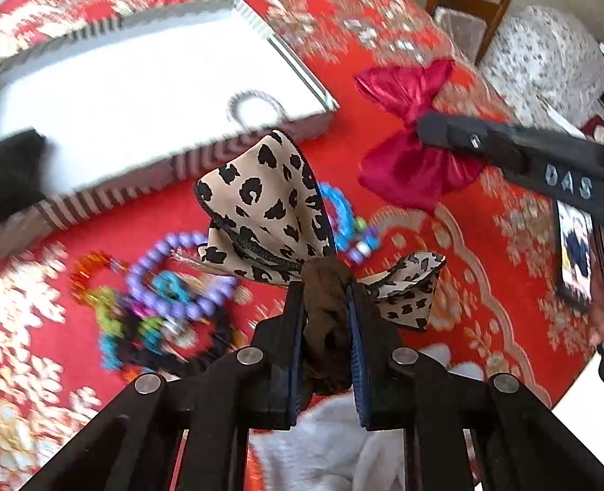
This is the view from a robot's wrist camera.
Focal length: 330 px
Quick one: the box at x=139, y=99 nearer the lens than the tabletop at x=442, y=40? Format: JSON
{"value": true}
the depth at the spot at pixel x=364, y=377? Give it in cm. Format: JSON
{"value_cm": 7.3}
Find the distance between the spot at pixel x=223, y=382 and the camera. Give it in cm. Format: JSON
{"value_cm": 7.0}
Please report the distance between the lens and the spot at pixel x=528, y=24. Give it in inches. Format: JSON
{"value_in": 37.0}
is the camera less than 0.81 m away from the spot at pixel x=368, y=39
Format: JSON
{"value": true}
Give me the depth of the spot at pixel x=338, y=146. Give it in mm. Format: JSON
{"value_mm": 295}
